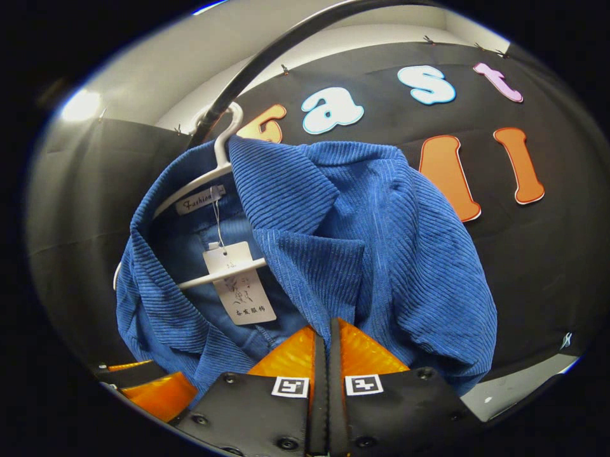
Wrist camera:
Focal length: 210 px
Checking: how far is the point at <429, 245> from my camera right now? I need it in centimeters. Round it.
14 cm.

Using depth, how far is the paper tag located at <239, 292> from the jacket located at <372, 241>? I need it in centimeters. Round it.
13 cm.

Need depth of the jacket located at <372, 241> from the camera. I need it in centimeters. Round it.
15 cm.

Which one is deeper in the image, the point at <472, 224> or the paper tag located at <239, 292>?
The point at <472, 224>.

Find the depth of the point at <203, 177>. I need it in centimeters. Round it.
17 cm.

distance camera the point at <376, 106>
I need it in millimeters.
571 mm.

